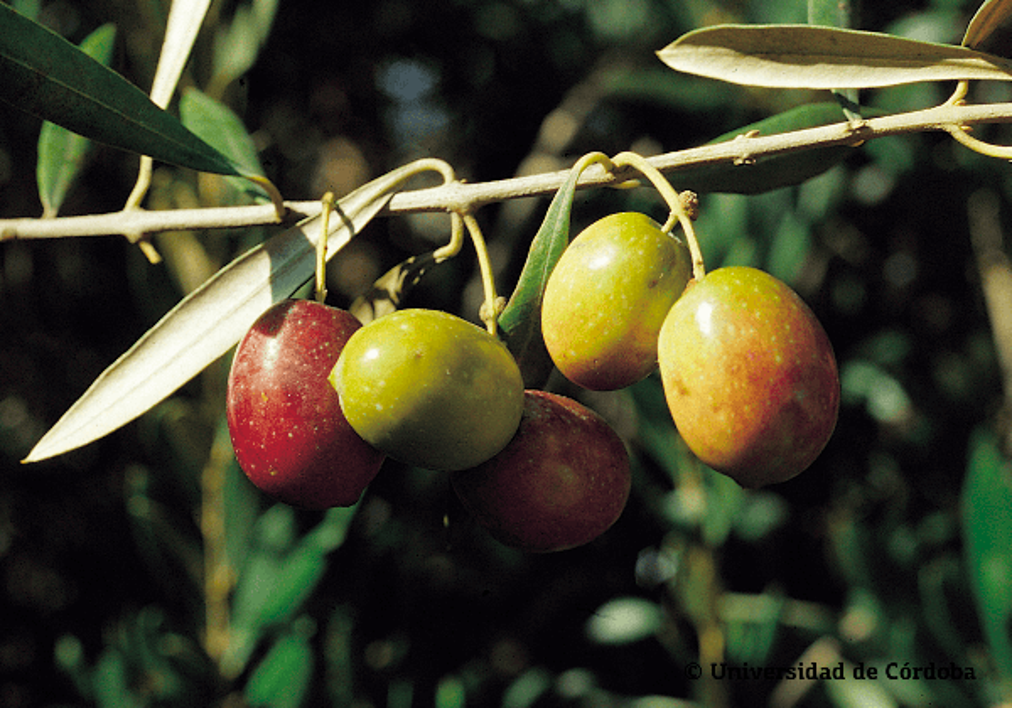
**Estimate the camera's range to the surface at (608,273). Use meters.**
0.128 meters.

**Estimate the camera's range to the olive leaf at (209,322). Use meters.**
0.143 meters.

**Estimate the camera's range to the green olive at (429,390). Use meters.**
0.123 meters.

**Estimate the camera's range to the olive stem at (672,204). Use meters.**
0.130 meters.

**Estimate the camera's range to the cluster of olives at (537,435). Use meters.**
0.134 meters.

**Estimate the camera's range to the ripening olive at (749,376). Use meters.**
0.119 meters.

